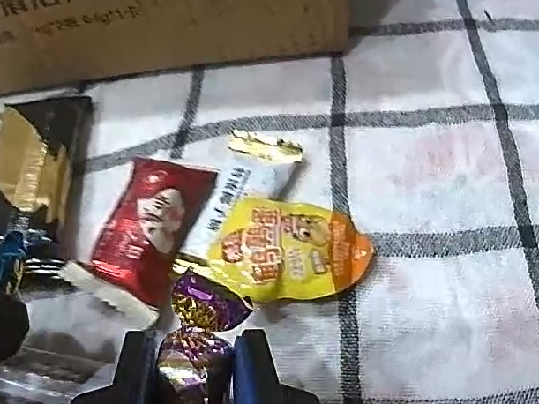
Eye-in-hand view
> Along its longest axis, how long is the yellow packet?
close to 4.7 cm
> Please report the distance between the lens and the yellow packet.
15.1 cm, roughly.
